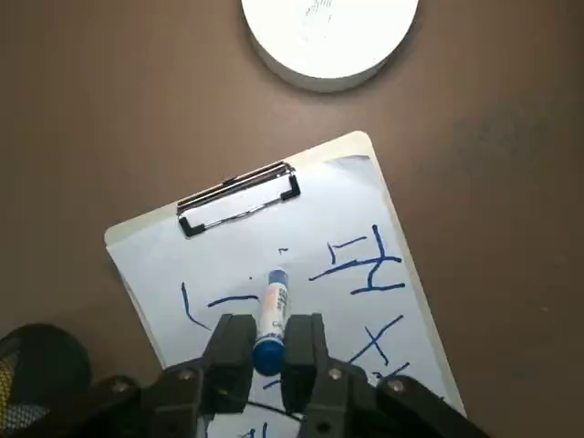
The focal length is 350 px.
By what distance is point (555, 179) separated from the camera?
0.902ft

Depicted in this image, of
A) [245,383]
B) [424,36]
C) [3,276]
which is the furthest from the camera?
[3,276]

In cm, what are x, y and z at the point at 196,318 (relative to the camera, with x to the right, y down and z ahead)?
(-7.9, 7.8, 28.4)

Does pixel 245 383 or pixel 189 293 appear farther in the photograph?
pixel 189 293

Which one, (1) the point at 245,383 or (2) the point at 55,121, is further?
(2) the point at 55,121

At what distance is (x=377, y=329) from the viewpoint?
0.940 ft

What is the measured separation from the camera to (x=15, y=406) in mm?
225

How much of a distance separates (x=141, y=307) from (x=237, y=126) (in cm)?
16.4

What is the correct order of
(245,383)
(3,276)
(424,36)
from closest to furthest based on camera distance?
(245,383), (424,36), (3,276)

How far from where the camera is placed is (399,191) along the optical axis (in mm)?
275

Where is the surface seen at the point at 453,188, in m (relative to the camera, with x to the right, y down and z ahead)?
(0.124, -0.027, 0.275)

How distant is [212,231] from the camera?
0.903 ft

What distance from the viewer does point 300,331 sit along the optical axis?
13.4 cm

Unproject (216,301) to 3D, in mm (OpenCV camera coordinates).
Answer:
(-63, 63, 282)

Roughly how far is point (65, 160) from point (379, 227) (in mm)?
250

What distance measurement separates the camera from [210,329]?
28.5 cm

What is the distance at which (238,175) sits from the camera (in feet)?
0.90

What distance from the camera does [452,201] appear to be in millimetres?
276

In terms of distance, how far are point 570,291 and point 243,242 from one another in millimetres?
269

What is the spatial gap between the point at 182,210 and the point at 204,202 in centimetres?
1.9

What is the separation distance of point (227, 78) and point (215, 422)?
279mm

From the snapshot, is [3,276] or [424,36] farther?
[3,276]

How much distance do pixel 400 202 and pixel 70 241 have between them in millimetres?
263
